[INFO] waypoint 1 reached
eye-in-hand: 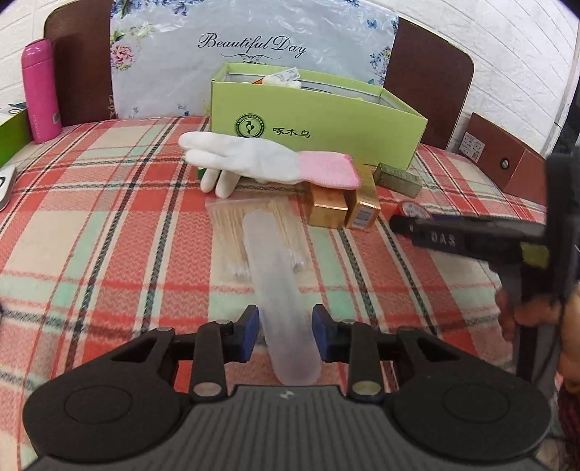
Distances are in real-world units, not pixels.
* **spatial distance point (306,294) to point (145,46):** 45 centimetres.
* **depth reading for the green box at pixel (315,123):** 30 centimetres.
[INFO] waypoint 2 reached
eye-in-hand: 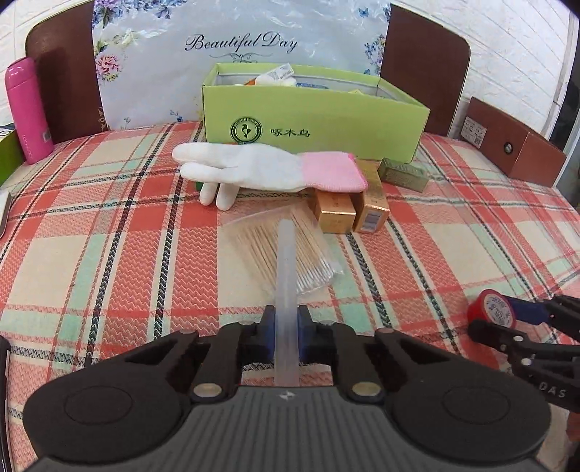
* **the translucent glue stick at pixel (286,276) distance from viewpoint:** 16 centimetres.
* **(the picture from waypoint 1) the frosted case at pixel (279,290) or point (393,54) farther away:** Point (393,54).
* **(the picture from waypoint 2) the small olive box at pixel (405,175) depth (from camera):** 29 centimetres.
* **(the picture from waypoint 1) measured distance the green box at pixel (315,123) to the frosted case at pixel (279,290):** 22 centimetres.
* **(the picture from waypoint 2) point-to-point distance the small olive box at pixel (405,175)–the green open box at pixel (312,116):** 13 centimetres.
